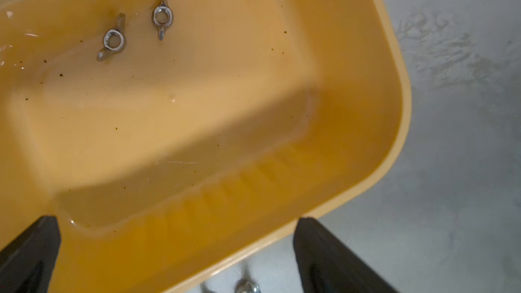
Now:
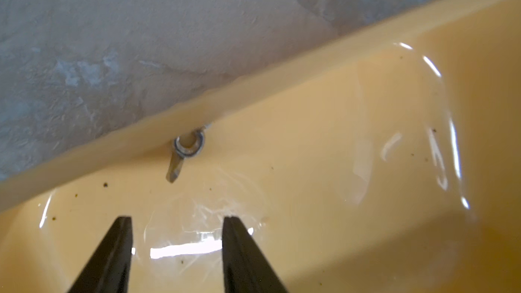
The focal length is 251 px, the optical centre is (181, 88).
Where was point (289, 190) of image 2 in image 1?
[188, 75]
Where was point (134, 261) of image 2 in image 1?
[83, 129]
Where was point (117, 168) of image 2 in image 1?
[68, 62]
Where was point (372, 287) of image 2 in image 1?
[256, 147]
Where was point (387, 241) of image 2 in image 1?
[263, 112]
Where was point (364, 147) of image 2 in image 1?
[237, 45]
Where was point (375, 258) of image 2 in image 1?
[256, 125]
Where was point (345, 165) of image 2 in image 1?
[225, 57]
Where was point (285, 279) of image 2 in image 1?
[192, 141]
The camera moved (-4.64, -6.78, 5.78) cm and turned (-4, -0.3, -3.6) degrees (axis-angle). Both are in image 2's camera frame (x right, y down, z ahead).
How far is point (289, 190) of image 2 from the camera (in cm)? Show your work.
Same point in image 1: (188, 75)
Lens distortion: small, but non-square pixels can throw off triangulation
Depth by eye ≈ 12.3 cm
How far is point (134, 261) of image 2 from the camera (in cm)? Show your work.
Same point in image 1: (83, 129)
Lens distortion: small, but non-square pixels can throw off triangulation
Depth by eye ≈ 12.0 cm
